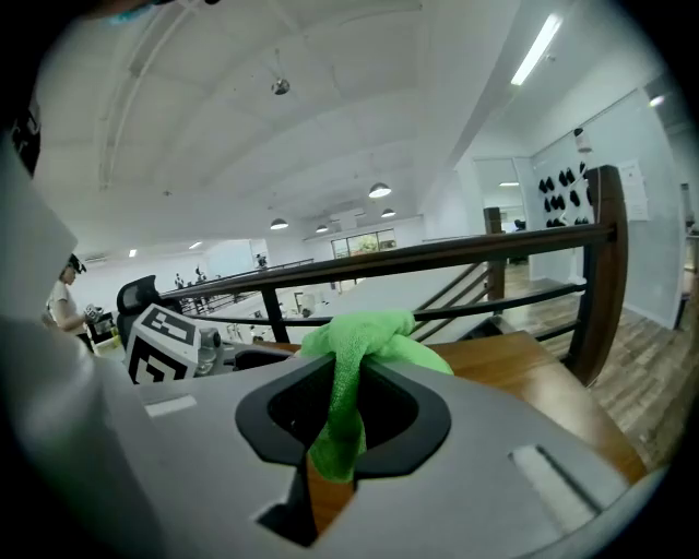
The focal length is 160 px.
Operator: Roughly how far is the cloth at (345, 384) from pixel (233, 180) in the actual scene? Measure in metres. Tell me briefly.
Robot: About 5.09 meters apart.
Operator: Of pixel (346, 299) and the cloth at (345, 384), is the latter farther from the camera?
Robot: No.
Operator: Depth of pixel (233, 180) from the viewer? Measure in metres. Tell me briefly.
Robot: 3.38 meters.
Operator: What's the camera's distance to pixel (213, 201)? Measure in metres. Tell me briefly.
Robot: Around 3.66 meters.
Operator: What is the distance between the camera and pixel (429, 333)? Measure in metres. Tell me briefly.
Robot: Pixel (429, 333) sits about 1.90 meters away.
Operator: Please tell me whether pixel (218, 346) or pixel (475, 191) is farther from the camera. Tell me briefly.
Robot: Pixel (475, 191) is further away.
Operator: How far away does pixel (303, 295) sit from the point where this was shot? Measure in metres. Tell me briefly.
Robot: 6.97 meters from the camera.
